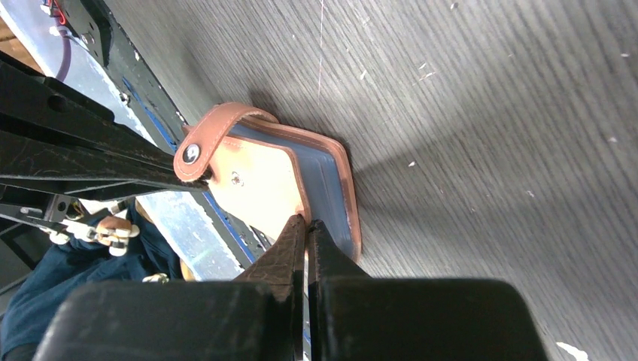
Operator: Could you estimate how far the spot at pixel [136, 81] is from the camera?
[A] 27.9 centimeters
[B] 43.0 centimeters
Robot: A
Operator: Could you estimate how far the spot at pixel [615, 317] is from the camera?
[A] 9.0 centimeters
[B] 15.7 centimeters
Robot: A
Operator: Could you estimate how far the spot at pixel [386, 236] is from the camera?
[A] 8.5 centimeters
[B] 25.2 centimeters
[C] 14.6 centimeters
[D] 4.9 centimeters
Robot: C
